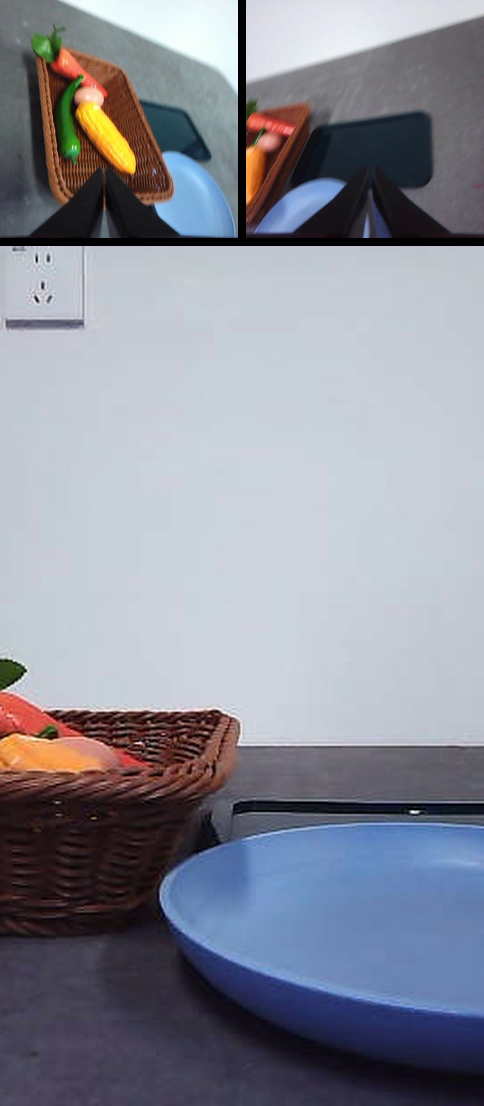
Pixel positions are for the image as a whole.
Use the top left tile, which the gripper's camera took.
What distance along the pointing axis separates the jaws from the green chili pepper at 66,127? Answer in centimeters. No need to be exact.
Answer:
Estimated 21 cm.
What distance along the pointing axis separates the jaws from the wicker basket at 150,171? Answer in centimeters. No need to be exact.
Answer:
Estimated 21 cm.
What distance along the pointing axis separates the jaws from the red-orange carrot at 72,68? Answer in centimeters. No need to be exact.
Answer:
Estimated 30 cm.
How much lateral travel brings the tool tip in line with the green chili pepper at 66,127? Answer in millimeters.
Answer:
About 58 mm left, I think.
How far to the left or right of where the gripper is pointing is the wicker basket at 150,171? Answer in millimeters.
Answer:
Best guess: 75 mm right.
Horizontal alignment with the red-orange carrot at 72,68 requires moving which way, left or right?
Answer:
Left!
